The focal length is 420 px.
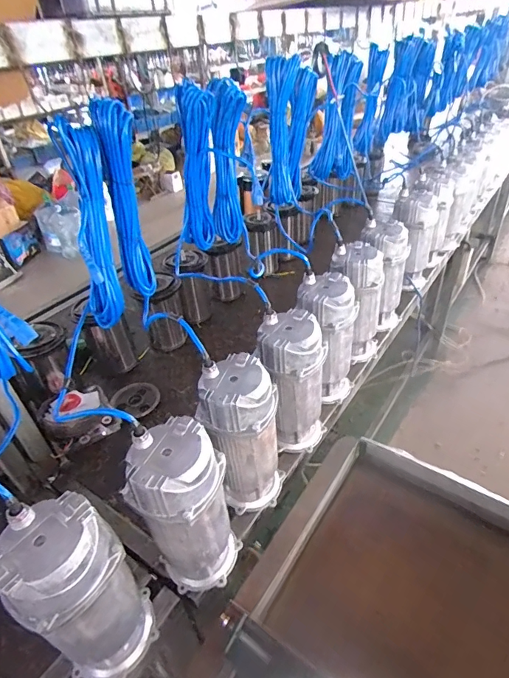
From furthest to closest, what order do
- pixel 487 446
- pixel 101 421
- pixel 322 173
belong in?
pixel 487 446
pixel 322 173
pixel 101 421

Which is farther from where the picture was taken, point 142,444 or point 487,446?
point 487,446

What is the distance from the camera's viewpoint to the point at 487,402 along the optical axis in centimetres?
203.2

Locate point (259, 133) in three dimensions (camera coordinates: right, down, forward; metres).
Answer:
(0.020, -0.841, 1.705)

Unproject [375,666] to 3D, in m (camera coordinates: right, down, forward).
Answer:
(0.228, 0.621, 0.789)

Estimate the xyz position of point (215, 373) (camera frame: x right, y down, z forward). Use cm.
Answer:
(-6.6, 5.7, 69.5)

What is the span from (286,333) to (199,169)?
0.466 meters

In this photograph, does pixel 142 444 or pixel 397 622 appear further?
pixel 397 622

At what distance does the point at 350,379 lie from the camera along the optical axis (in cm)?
109.3

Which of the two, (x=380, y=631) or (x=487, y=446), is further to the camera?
(x=487, y=446)

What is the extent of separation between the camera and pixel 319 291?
0.895 meters

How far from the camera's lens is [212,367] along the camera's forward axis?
2.277ft

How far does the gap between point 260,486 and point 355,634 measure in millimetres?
360

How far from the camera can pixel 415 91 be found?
1.877 m

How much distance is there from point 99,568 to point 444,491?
70.3 centimetres

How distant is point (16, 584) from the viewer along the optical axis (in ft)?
1.484

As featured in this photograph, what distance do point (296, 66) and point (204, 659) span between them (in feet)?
4.221

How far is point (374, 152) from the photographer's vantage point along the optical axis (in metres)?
2.042

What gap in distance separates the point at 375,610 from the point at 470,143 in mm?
1740

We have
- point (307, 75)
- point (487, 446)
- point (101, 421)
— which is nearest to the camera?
point (101, 421)

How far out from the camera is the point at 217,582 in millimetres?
710

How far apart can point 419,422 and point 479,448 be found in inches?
10.82

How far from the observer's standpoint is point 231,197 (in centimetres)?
107.0
